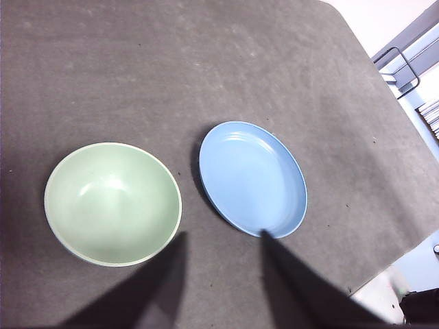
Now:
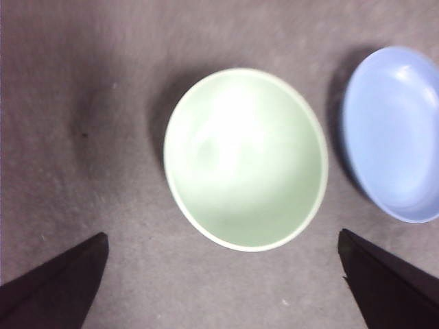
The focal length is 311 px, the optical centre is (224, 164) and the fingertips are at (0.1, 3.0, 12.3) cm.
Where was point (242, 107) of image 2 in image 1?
[115, 170]
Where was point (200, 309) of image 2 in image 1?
out of view
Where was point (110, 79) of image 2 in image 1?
[6, 167]
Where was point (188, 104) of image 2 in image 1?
[65, 170]
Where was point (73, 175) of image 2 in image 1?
out of view
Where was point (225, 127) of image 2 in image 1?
[104, 188]
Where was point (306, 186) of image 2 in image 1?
[171, 218]
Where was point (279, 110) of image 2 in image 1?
[144, 168]
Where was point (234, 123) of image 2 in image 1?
[111, 184]
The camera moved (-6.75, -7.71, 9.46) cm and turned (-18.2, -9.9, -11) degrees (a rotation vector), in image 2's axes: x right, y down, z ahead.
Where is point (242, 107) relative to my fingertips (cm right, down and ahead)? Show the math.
In image 1: (115, 170)
Lens distortion: small
Corrected for the turn = (115, 170) rotated by (18.2, 9.9, 11) degrees = (179, 54)
Shift in x = 179 − 242 = -63 px
Pixels from centre = 179 − 224 = -45 px
Depth = (focal length × move right − pixels from centre × move ahead) ÷ shift = (311 × (-6.75) − (-45) × 9.46) ÷ (-63) = (-2099.25 − (-425.7)) ÷ (-63) = -1673.55 ÷ (-63) = 26.6 cm
Right of the camera = (x − centre x) × depth ÷ focal length = (242 − 224) × 26.6 ÷ 311 = 1.5 cm
Down from the camera = (y − centre y) × depth ÷ focal length = (107 − 164) × 26.6 ÷ 311 = -4.9 cm
Offset = (right, down, depth) − fingertips = (1.5, -4.9, 26.6) − (0.1, 3.0, 12.3) = (1.4, -7.9, 14.3) cm
Between the fingers? no
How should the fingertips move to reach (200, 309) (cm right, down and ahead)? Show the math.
In image 1: out of view, so can't triangulate
Depth by eye ≈ 26.1 cm
Right of the camera = (x − centre x) × depth ÷ focal length = (200 − 224) × 26.1 ÷ 311 = -2.0 cm
Down from the camera = (y − centre y) × depth ÷ focal length = (309 − 164) × 26.1 ÷ 311 = 12.2 cm
Offset = (right, down, depth) − fingertips = (-2.0, 12.2, 26.1) − (0.1, 3.0, 12.3) = (-2.1, 9.2, 13.8) cm
Between the fingers? no
